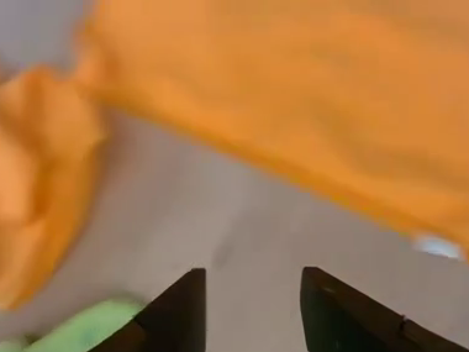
Operator: Was the camera aimed too far left to have the white tag seen at (428, 243) centred?
Robot: yes
Operator: Which side of the fluffy lime green microfiber towel seen at (80, 334) do I nudge, left or right, so it ends up closer to the middle of the image?
Robot: left
